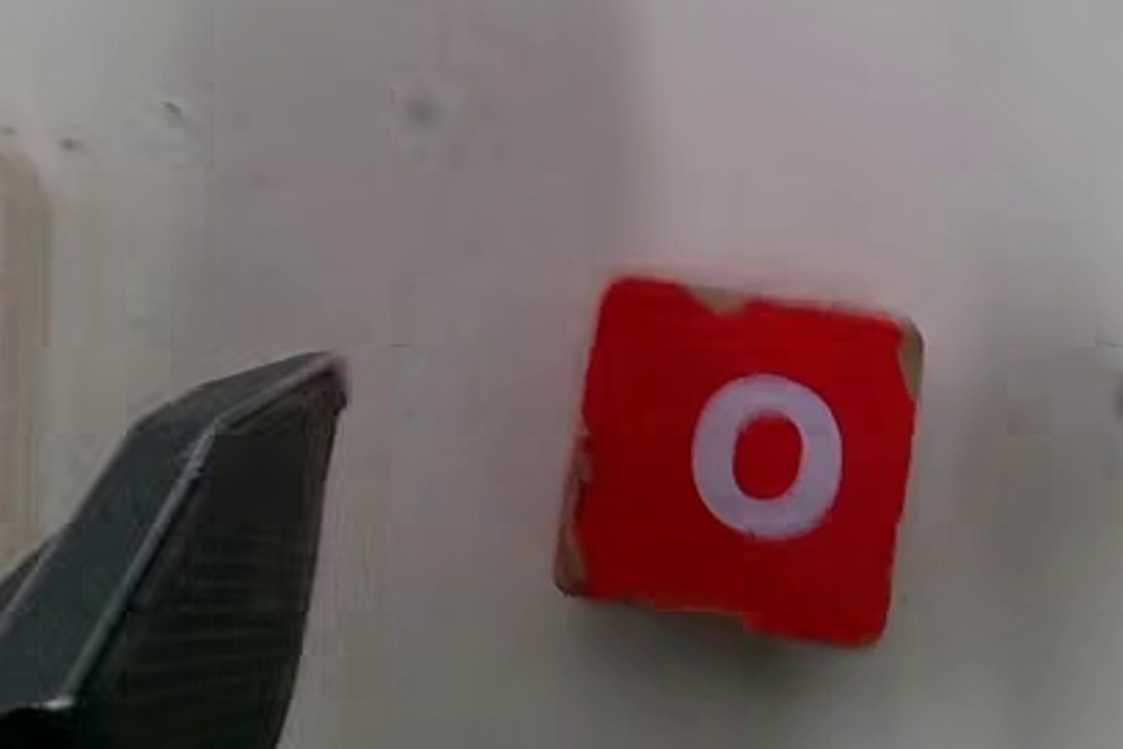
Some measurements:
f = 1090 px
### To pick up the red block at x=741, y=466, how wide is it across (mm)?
Close to 29 millimetres.

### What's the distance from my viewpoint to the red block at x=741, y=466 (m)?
It's roughly 0.098 metres from the lens.

